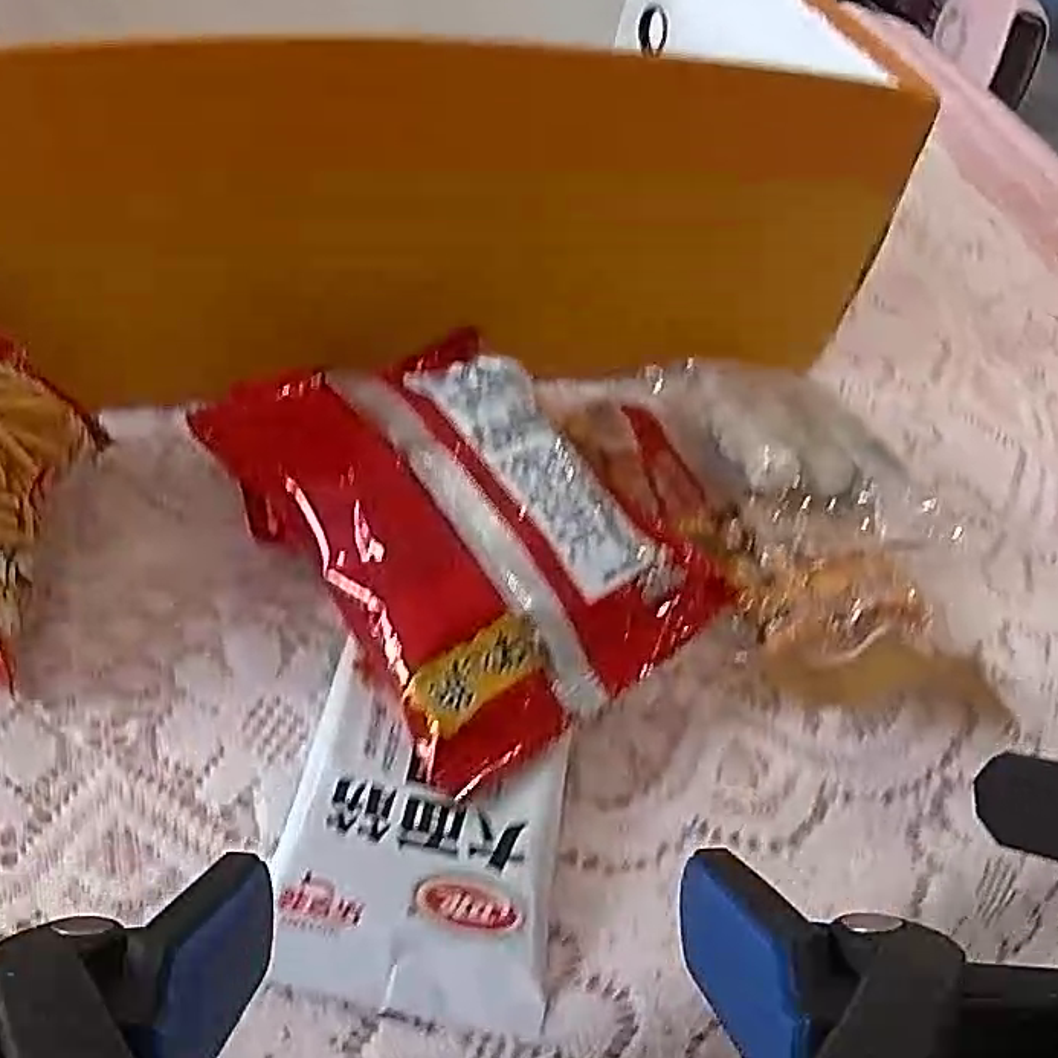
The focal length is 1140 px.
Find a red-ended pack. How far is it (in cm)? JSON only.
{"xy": [509, 594], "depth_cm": 25.1}
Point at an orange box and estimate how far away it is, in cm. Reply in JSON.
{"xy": [237, 104], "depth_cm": 24.5}
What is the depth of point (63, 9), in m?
0.390
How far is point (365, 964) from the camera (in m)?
0.221
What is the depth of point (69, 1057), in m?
0.078
